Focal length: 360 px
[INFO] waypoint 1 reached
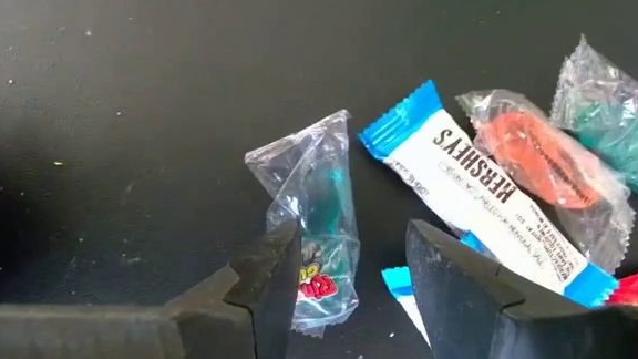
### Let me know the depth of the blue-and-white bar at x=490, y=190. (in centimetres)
About 11.3 centimetres.

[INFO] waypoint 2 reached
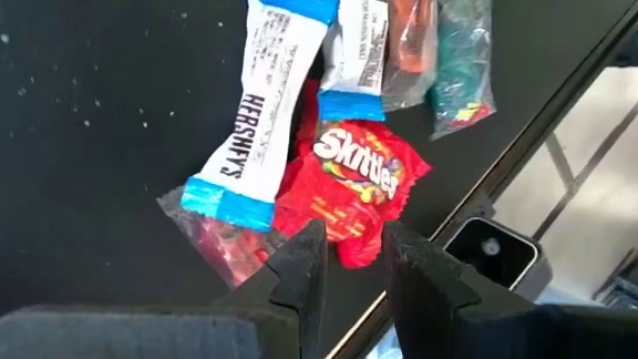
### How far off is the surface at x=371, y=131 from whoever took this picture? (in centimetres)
Estimated at 15.7 centimetres.

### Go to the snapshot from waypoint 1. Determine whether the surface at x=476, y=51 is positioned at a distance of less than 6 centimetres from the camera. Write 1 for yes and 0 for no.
0

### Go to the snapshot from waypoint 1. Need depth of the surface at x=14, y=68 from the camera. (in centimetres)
I'd say 12.8 centimetres.

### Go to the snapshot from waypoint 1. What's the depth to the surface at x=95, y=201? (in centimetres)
12.4 centimetres.

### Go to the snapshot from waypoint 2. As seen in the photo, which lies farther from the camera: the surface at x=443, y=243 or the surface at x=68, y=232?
The surface at x=443, y=243 is further away.

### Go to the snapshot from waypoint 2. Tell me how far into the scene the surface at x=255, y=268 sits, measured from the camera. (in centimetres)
It's 15.5 centimetres away.

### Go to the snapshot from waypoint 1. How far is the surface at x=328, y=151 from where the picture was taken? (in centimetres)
Close to 12.2 centimetres.

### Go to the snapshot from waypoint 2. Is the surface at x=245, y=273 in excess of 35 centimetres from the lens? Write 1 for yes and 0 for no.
0

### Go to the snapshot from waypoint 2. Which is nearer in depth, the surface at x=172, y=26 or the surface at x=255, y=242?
Should be the surface at x=172, y=26.

